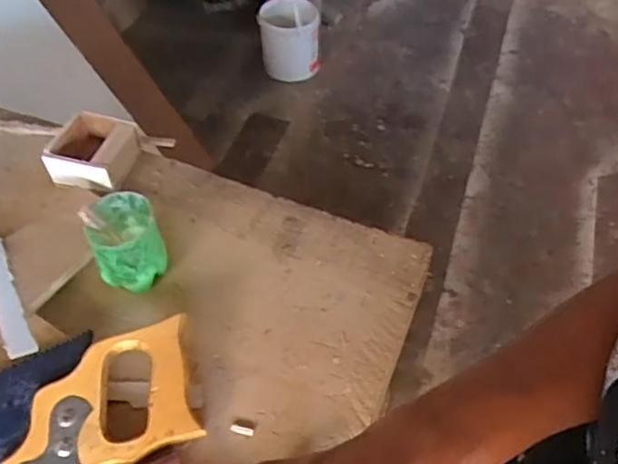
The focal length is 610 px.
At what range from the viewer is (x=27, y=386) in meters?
0.456

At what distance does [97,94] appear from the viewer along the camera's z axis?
133.4 centimetres

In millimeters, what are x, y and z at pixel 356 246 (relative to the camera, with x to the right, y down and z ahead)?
(46, 14, 585)

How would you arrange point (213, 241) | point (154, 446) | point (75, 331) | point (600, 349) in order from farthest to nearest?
point (213, 241) > point (75, 331) > point (154, 446) > point (600, 349)

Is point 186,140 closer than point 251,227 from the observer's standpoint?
No

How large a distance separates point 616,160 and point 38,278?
177.7cm

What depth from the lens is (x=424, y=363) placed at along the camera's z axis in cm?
140.8

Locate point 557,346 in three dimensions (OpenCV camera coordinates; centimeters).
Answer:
(12.4, 5.7, 29.8)

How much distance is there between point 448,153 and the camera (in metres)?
1.958

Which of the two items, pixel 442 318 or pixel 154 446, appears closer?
pixel 154 446

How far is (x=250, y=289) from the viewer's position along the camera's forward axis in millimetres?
553

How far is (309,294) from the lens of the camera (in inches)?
21.57

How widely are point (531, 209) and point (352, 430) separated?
4.598 ft

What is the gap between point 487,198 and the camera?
5.743 feet

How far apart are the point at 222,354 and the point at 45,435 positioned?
5.57 inches

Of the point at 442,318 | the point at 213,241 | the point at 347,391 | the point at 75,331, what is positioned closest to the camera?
the point at 347,391

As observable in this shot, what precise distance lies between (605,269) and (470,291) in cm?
37.1

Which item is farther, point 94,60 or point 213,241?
point 94,60

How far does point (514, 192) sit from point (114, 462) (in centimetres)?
155.8

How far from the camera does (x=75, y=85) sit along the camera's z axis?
1.307 m

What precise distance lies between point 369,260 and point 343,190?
1220 millimetres

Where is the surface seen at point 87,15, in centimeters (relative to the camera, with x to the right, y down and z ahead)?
(-58.5, -57.0, 162.7)

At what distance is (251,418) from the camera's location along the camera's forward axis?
1.543 ft
